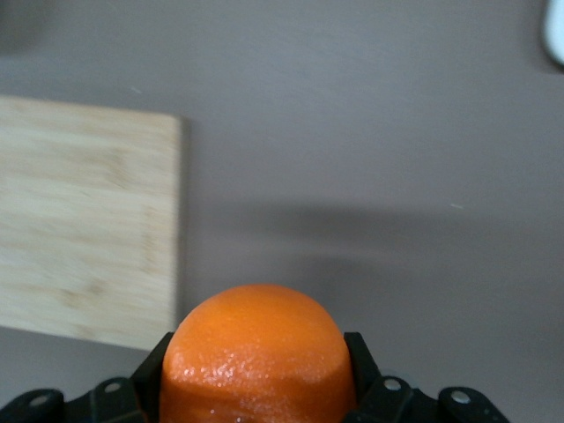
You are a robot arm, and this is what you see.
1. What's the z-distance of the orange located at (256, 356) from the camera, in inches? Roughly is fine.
approximately 4 in
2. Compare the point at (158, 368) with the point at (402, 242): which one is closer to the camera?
the point at (158, 368)
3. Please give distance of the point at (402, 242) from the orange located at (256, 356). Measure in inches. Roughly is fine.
approximately 9 in
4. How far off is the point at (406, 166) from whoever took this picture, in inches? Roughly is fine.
approximately 12 in
